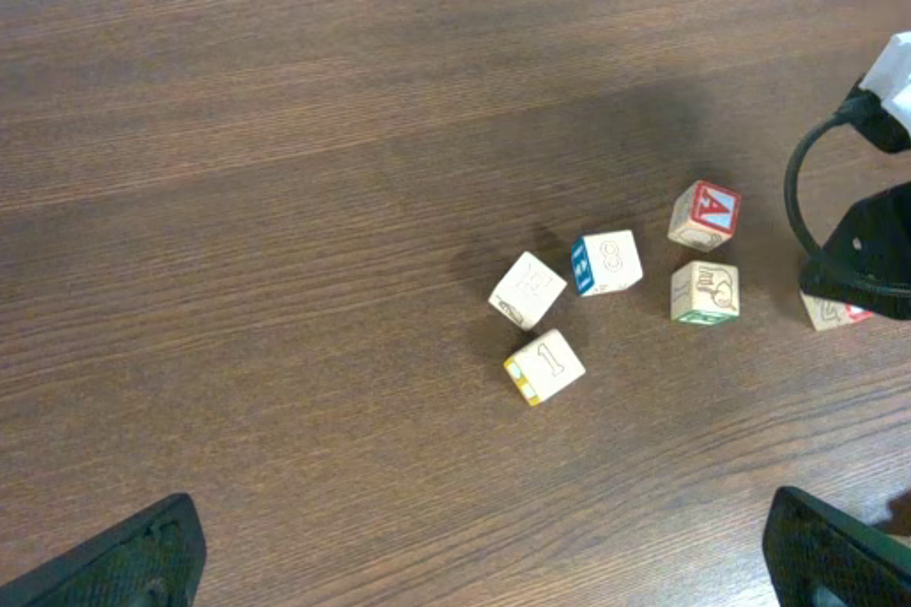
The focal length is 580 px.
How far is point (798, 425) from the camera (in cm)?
36.1
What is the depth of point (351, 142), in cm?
36.6
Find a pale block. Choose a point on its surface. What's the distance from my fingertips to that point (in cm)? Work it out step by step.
Where the fingertips would meet: pixel (482, 523), depth ≈ 9.5 cm
Pale block: pixel (531, 285), depth ≈ 32.6 cm
Ahead = object depth - fingertip depth = 32.6 - 9.5 = 23.1 cm
Right of the fingertips ≈ 2.6 cm
Down from the fingertips ≈ -5.3 cm
Total distance = √(ahead² + right² + down²) = √(23.1² + 2.6² + (-5.3)²) = 23.8 cm
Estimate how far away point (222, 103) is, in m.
0.360
